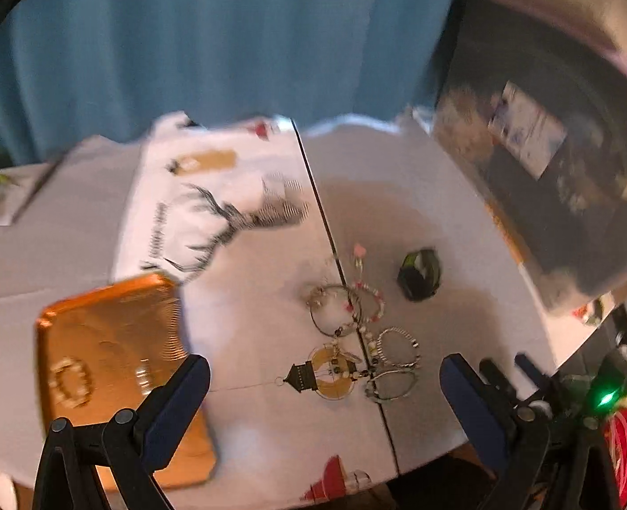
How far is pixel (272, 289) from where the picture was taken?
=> 32.9 cm
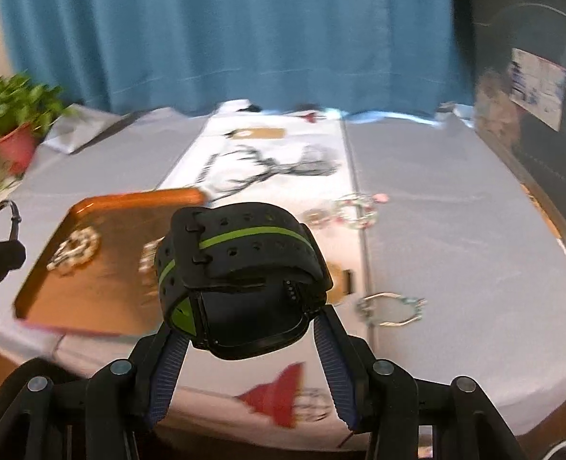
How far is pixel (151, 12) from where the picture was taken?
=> 54.1 cm
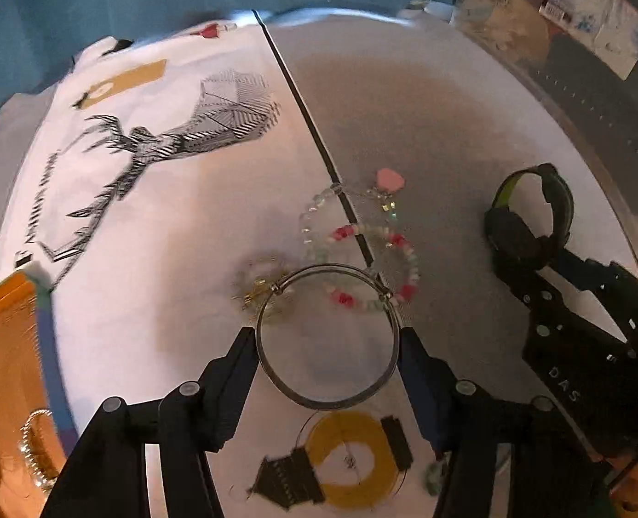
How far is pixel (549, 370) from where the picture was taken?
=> 8.3 cm
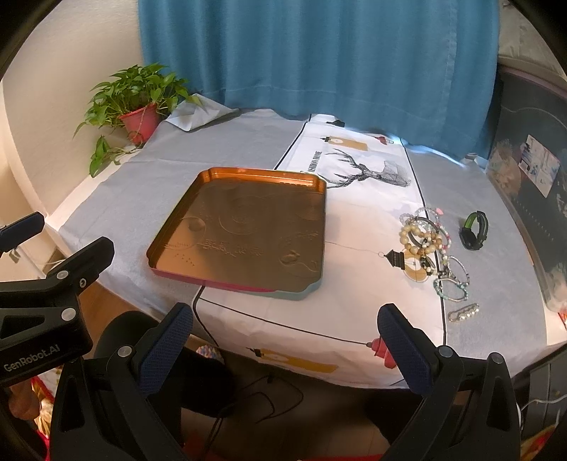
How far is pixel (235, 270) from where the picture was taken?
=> 27.8 cm
